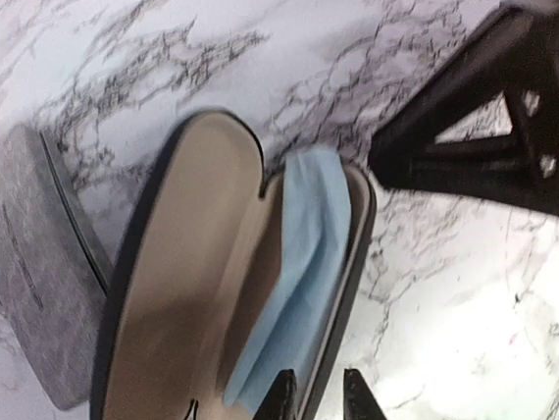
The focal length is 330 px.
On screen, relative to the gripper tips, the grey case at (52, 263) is higher.
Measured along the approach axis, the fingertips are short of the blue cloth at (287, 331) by 3.2 cm.
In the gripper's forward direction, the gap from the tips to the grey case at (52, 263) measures 3.9 cm.
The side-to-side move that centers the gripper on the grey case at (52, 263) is 12.9 cm left.
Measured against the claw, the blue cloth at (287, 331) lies left.
